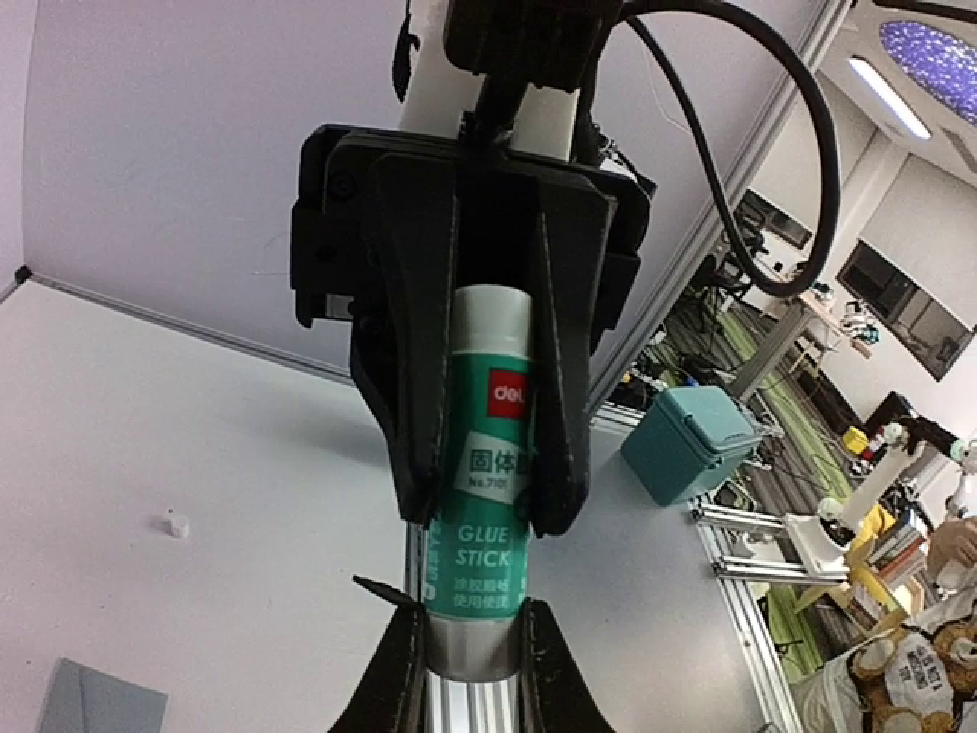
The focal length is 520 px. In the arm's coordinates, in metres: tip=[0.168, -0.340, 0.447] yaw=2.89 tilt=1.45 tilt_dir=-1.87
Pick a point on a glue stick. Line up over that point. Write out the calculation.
Glue stick: at (492, 460)
Where the gripper would land: (473, 626)
Offset right in the image ≈ -0.009 m, ignoring height (the point only appears right of the landing spot because of the viewpoint)
Offset up in the image ≈ 0.015 m
Image right, in the arm's axes = (cos(yaw), sin(yaw)) = (cos(2.89), sin(2.89)) = (-0.969, 0.249)
Image up, in the arm's axes = (-sin(yaw), cos(yaw)) = (-0.249, -0.969)
Move = offset right × image right + offset up × image up = -0.009 × (-0.969, 0.249) + 0.015 × (-0.249, -0.969) = (0.005, -0.017) m
Target = tip + move = (0.168, -0.340) + (0.005, -0.017) = (0.173, -0.357) m
Length of the move = √(0.005² + (-0.017)²) = 0.018 m
Lined up before moving (within 0.02 m)? 0.018 < 0.02, so yes
